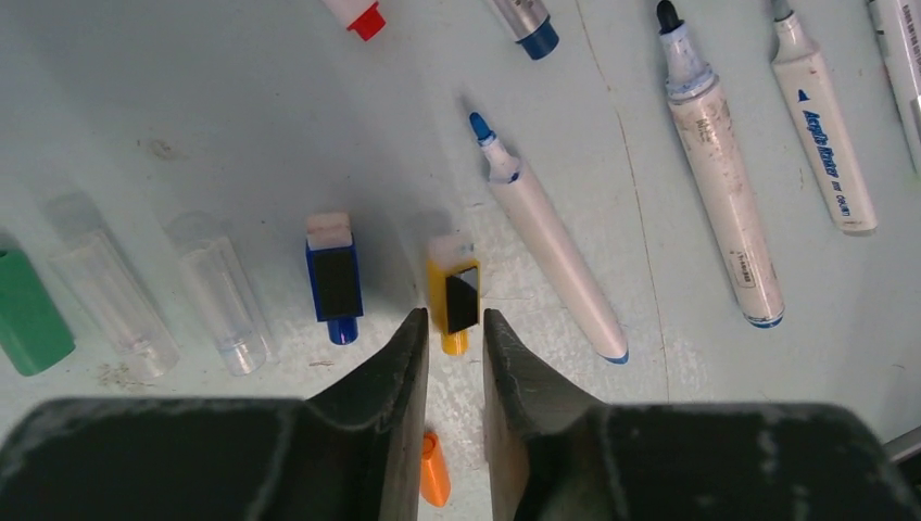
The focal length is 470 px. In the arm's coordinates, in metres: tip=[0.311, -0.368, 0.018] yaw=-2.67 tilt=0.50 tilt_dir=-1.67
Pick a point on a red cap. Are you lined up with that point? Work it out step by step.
Red cap: pixel (369, 22)
Spot straight below the gripper: (456, 316)
Gap right in the picture ≈ -0.020 m
Gap up in the picture ≈ 0.084 m
Picture right, in the arm's axes = (cos(yaw), sin(yaw)) = (cos(-2.67), sin(-2.67)) = (-0.891, -0.454)
Picture up, in the arm's axes = (-sin(yaw), cos(yaw)) = (0.454, -0.891)
Move = gap right × picture right + gap up × picture up = -0.020 × (-0.891, -0.454) + 0.084 × (0.454, -0.891) = (0.056, -0.066) m
New position = tip + move = (0.311, -0.368) + (0.056, -0.066) = (0.367, -0.434) m
Length of the move = √(0.056² + (-0.066)²) = 0.087 m
Lined up (within 0.02 m)? 0.087 ≥ 0.02, so no
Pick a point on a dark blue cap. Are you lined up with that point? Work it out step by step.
Dark blue cap: pixel (542, 40)
Spot straight below the gripper: (456, 316)
Gap right in the picture ≈ 0.023 m
Gap up in the picture ≈ 0.079 m
Picture right, in the arm's axes = (cos(yaw), sin(yaw)) = (cos(-2.67), sin(-2.67)) = (-0.891, -0.454)
Picture up, in the arm's axes = (-sin(yaw), cos(yaw)) = (0.454, -0.891)
Move = gap right × picture right + gap up × picture up = 0.023 × (-0.891, -0.454) + 0.079 × (0.454, -0.891) = (0.015, -0.081) m
New position = tip + move = (0.311, -0.368) + (0.015, -0.081) = (0.326, -0.449) m
Length of the move = √(0.015² + (-0.081)²) = 0.082 m
Lined up (within 0.02 m)? 0.082 ≥ 0.02, so no
